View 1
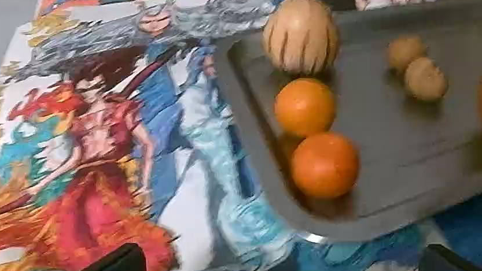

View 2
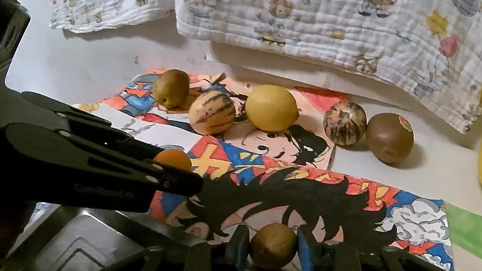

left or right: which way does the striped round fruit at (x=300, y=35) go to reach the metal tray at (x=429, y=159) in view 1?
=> right
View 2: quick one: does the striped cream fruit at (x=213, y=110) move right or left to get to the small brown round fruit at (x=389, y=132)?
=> right
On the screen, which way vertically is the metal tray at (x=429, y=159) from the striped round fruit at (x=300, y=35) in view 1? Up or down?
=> down
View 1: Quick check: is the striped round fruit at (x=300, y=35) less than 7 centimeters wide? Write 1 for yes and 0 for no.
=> 1
